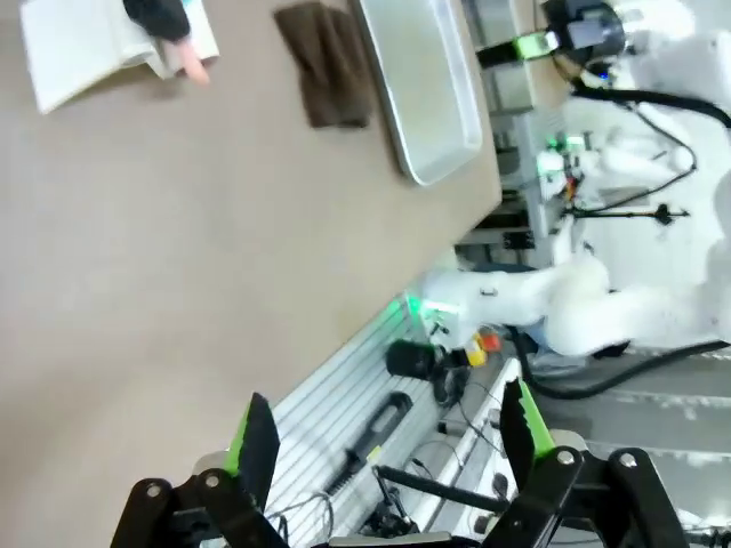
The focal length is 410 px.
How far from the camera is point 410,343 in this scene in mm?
855

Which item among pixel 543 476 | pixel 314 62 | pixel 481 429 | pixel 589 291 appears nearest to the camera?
pixel 543 476

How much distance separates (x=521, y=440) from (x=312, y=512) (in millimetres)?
688

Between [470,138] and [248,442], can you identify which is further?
[470,138]

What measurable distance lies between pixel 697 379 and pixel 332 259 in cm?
410.2

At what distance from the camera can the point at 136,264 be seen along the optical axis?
30.4 centimetres

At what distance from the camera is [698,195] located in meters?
2.652

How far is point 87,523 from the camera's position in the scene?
0.257m

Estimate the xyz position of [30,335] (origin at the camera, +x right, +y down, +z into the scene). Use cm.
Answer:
(-25.6, 2.9, 23.1)

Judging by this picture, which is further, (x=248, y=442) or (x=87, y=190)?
(x=87, y=190)

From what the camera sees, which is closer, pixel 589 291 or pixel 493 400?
pixel 589 291

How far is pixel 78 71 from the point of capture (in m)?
0.209

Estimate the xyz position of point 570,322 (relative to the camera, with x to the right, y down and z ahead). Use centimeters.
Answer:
(36.0, 4.9, 69.6)

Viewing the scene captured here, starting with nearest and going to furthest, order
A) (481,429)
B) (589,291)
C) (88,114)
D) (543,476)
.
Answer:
(543,476) < (88,114) < (589,291) < (481,429)

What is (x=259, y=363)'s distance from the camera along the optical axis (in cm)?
41.7

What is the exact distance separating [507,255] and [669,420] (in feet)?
7.168

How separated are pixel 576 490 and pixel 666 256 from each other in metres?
3.977

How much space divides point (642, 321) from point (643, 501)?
27.40 inches

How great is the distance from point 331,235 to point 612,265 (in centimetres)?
365.8

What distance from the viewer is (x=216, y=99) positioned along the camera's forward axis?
0.348 metres

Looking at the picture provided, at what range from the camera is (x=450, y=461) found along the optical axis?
92.2 cm

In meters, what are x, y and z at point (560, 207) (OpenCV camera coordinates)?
(1.098, -0.521, 2.220)

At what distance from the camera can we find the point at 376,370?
0.825 metres
